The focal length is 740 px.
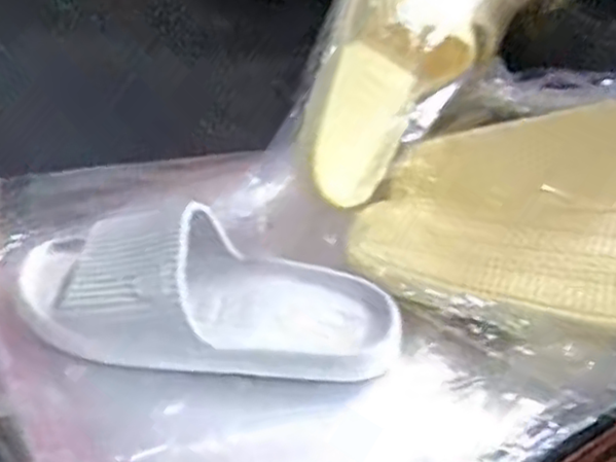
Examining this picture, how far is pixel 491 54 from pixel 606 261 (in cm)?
20.8

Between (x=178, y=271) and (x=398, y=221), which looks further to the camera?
(x=398, y=221)

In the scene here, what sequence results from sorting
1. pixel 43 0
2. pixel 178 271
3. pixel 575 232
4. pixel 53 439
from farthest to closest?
1. pixel 43 0
2. pixel 575 232
3. pixel 178 271
4. pixel 53 439

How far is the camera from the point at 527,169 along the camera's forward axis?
1.827ft

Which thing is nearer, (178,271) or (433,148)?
(178,271)

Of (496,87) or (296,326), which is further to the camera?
(496,87)

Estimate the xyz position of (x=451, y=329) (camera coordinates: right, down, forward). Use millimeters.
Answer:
(95, 66, 500)

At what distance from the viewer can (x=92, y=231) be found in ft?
1.737

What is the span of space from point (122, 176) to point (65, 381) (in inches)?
8.95

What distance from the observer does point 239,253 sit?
0.531 meters

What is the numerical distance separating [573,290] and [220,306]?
23.1 centimetres

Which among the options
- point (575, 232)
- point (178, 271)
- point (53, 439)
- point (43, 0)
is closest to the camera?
point (53, 439)

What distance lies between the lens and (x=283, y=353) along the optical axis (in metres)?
0.486

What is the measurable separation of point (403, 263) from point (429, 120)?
10.9 cm

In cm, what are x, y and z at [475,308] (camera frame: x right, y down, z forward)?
(11.0, 5.1, 49.6)

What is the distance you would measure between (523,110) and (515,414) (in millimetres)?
244

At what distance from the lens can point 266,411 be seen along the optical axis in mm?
460

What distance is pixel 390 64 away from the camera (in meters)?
0.571

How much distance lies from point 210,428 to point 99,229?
17.7 centimetres

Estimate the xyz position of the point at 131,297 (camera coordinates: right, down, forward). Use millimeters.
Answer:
(-113, 43, 470)

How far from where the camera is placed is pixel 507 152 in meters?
0.574

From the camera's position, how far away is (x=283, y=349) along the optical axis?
0.488 meters

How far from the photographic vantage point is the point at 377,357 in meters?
0.488
